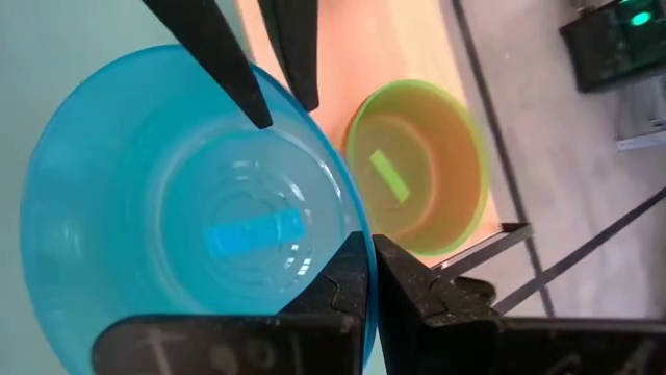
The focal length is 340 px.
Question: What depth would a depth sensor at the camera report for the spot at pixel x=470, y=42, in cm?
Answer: ~173.0 centimetres.

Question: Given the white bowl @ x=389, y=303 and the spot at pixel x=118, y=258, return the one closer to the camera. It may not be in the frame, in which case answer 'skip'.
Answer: skip

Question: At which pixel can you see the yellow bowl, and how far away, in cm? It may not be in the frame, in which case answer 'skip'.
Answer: x=417, y=166, 29.6 centimetres

